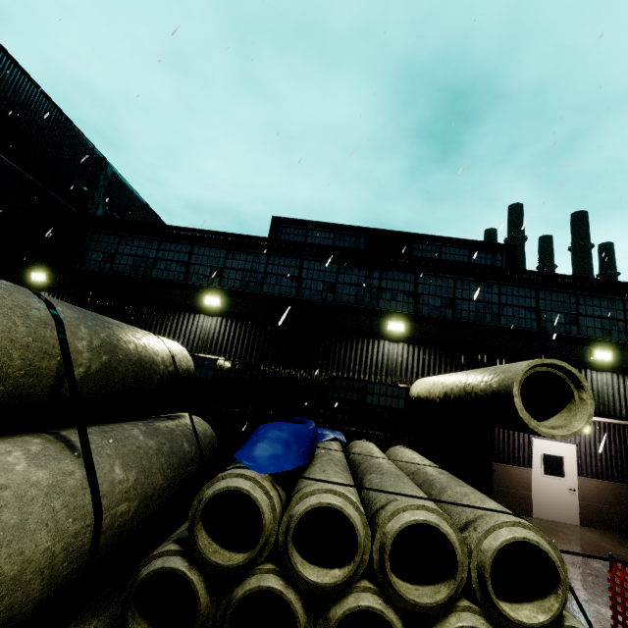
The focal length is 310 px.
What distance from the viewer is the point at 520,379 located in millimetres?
4348

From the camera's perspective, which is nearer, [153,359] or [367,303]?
[153,359]

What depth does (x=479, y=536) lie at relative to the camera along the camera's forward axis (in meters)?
3.60

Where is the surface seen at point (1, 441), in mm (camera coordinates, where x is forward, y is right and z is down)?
(3289, -3274, 1331)

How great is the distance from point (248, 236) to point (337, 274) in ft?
10.7

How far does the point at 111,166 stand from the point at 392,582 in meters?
25.2

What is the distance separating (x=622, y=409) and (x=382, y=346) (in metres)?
7.14

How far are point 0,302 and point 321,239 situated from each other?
11.9 meters

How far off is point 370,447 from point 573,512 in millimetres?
8379

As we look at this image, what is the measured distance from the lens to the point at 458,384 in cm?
615

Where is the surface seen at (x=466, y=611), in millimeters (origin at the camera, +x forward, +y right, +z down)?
(3418, 1661, 3242)

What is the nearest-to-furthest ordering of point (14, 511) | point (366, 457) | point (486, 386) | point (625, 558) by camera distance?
1. point (14, 511)
2. point (486, 386)
3. point (366, 457)
4. point (625, 558)

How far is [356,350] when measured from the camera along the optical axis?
980 centimetres

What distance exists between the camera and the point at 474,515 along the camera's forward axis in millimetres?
3963

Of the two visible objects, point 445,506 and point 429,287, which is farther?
point 429,287

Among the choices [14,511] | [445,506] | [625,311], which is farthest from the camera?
[625,311]

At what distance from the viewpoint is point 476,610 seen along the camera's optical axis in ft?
11.2

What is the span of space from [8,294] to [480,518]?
6.15m

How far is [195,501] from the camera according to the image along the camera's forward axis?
3758mm

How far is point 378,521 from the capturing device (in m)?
3.77

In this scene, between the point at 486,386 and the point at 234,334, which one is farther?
the point at 234,334

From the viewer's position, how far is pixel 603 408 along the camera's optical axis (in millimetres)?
9195

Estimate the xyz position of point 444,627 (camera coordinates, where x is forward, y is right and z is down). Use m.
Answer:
(3.33, 1.39, 3.32)
